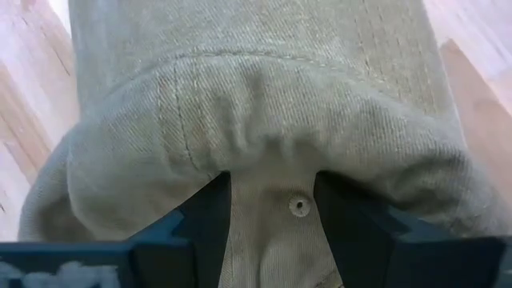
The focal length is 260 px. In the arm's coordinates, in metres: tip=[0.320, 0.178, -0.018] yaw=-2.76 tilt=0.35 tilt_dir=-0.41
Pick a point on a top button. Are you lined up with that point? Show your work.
Top button: at (299, 205)
Spot straight below the gripper: (280, 188)
Offset right in the picture ≈ 0.008 m
Offset up in the picture ≈ -0.007 m
Picture right, in the arm's axes = (cos(yaw), sin(yaw)) = (cos(-2.76), sin(-2.76)) = (-0.928, -0.372)
Picture up, in the arm's axes = (-sin(yaw), cos(yaw)) = (0.372, -0.928)
Move = offset right · picture right + offset up · picture up = 0.008 · (-0.928, -0.372) + (-0.007) · (0.372, -0.928) = (-0.010, 0.004) m
New position = tip + move = (0.320, 0.178) + (-0.010, 0.004) = (0.310, 0.182) m
Distance to move = √((-0.010)² + 0.004²) = 0.011 m
Lined up (within 0.02 m)? 0.011 < 0.02, so yes
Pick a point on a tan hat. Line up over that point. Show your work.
Tan hat: at (273, 90)
Spot straight below the gripper: (280, 188)
Offset right in the picture ≈ 0.002 m
Offset up in the picture ≈ 0.038 m
Picture right, in the arm's axes = (cos(yaw), sin(yaw)) = (cos(-2.76), sin(-2.76)) = (-0.928, -0.372)
Picture up, in the arm's axes = (-sin(yaw), cos(yaw)) = (0.372, -0.928)
Move = offset right · picture right + offset up · picture up = 0.002 · (-0.928, -0.372) + 0.038 · (0.372, -0.928) = (0.012, -0.036) m
New position = tip + move = (0.320, 0.178) + (0.012, -0.036) = (0.332, 0.142) m
Distance to move = √(0.012² + (-0.036)²) = 0.038 m
Lined up before moving (within 0.02 m)? 0.038 ≥ 0.02, so no
